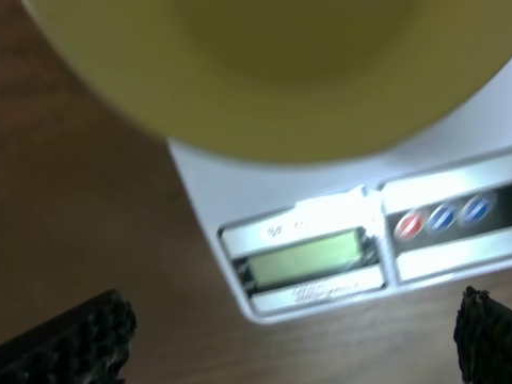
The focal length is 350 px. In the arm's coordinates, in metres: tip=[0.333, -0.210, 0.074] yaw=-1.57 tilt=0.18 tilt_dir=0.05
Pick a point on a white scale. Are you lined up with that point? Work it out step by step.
White scale: at (333, 235)
Going straight down, the gripper lands at: (296, 230)
Offset right in the picture: about 0.017 m
Offset up in the picture: about -0.003 m
Picture right, in the arm's axes = (cos(yaw), sin(yaw)) = (cos(-1.57), sin(-1.57)) = (0.001, -1.000)
Picture up, in the arm's axes = (-sin(yaw), cos(yaw)) = (1.000, 0.001)
Move = offset right * picture right + offset up * picture up = 0.017 * (0.001, -1.000) + (-0.003) * (1.000, 0.001) = (-0.003, -0.017) m
Goal = tip + move = (0.333, -0.210) + (-0.003, -0.017) = (0.330, -0.227) m
Length of the move = sqrt((-0.003)^2 + (-0.017)^2) = 0.017 m
Lined up (within 0.02 m)? 0.017 < 0.02, so yes
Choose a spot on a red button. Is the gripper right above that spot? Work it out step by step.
Red button: at (412, 223)
Going straight down, the gripper lands at: (296, 230)
Offset right in the picture: about 0.052 m
Offset up in the picture: about 0.003 m
Picture right, in the arm's axes = (cos(yaw), sin(yaw)) = (cos(-1.57), sin(-1.57)) = (0.001, -1.000)
Picture up, in the arm's axes = (-sin(yaw), cos(yaw)) = (1.000, 0.001)
Move = offset right * picture right + offset up * picture up = 0.052 * (0.001, -1.000) + 0.003 * (1.000, 0.001) = (0.003, -0.052) m
Goal = tip + move = (0.333, -0.210) + (0.003, -0.052) = (0.336, -0.262) m
Length of the move = sqrt(0.003^2 + (-0.052)^2) = 0.052 m
Lined up (within 0.02 m)? 0.052 >= 0.02, so no
